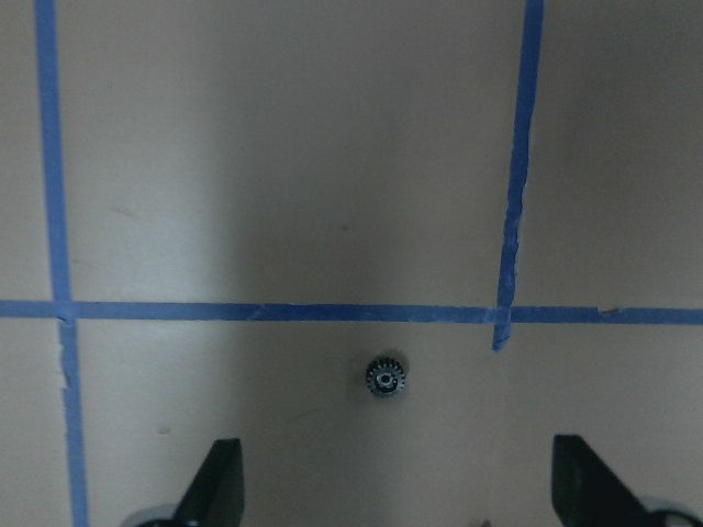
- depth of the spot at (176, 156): 0.266 meters
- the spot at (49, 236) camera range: 0.271 meters
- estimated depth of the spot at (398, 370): 0.288 meters
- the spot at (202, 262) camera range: 0.278 meters
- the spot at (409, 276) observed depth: 0.285 meters
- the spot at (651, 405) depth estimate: 0.308 meters
